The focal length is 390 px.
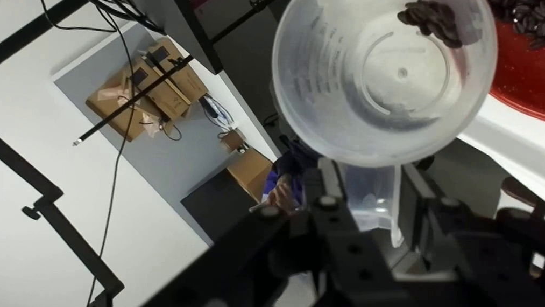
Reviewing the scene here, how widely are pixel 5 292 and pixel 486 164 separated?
267.1cm

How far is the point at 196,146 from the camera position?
234.9cm

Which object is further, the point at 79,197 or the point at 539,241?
the point at 79,197

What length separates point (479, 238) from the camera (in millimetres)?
101

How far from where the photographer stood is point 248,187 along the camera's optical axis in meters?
1.948

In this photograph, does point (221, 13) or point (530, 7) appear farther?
point (221, 13)

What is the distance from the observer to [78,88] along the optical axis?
2.188 metres

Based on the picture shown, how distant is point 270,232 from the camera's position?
11.2 centimetres

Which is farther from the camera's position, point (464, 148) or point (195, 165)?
point (195, 165)

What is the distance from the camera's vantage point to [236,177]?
6.634ft

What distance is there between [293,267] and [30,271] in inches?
108.14

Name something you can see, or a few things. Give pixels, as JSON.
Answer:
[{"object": "clear plastic measuring jug", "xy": [323, 103]}]

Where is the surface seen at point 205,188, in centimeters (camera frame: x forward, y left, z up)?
(226.0, 37.6, -19.6)

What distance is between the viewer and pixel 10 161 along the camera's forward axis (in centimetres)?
77.2

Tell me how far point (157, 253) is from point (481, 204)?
6.211 feet

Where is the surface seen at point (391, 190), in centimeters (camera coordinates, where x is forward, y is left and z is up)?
(15.7, -4.8, -1.5)

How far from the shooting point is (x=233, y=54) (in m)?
2.455

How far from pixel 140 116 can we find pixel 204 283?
2.156 meters
